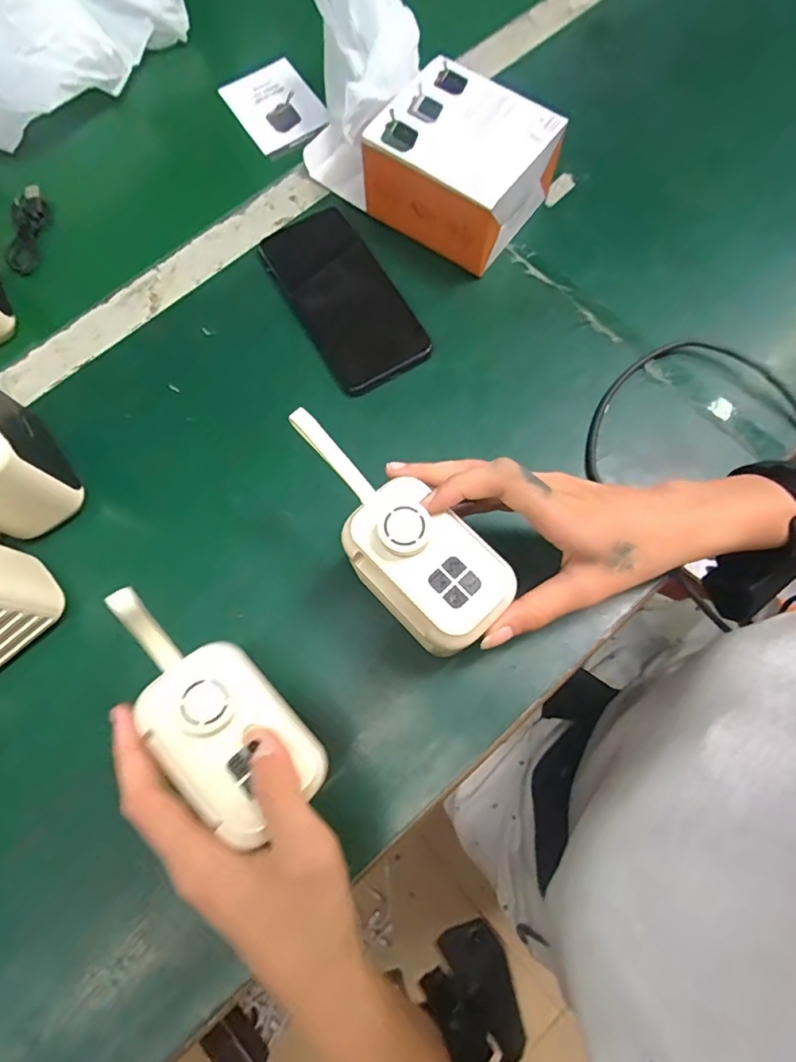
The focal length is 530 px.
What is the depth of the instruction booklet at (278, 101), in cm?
46.4
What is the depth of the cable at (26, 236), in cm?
43.1
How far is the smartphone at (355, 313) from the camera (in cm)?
39.3
